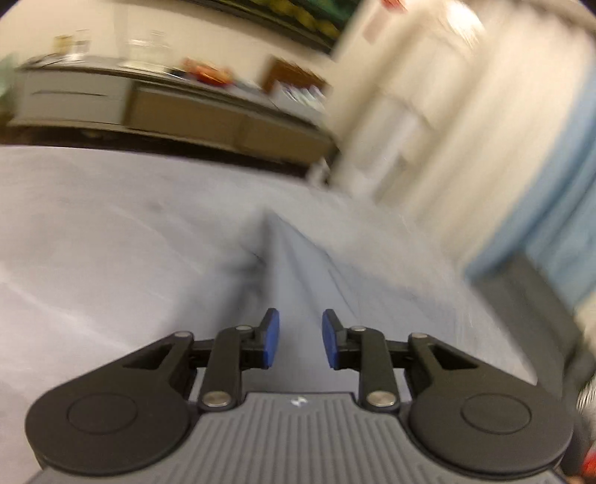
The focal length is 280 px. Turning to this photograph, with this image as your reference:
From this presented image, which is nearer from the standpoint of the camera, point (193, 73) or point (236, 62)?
point (193, 73)

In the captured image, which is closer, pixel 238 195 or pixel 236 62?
pixel 238 195

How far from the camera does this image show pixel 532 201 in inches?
49.68

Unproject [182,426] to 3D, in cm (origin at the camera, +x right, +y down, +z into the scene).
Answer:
(-2.7, 3.9, 5.0)

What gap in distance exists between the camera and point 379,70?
1.704 m

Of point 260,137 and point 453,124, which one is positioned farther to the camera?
point 453,124

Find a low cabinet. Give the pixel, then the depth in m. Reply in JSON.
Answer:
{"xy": [168, 108], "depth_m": 1.036}

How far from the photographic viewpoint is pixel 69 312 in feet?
0.537

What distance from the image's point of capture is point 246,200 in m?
0.414

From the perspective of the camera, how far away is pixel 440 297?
0.477 metres

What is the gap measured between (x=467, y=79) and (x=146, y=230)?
213.0cm

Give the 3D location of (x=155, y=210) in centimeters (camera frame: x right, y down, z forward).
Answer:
(-17.6, -5.3, 30.3)

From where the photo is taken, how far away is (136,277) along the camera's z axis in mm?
225

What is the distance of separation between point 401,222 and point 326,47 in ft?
4.515

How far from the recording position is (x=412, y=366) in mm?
88

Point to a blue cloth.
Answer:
(551,209)

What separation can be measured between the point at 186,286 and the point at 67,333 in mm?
123

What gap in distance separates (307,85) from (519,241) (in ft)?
5.638

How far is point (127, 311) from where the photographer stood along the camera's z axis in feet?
0.645
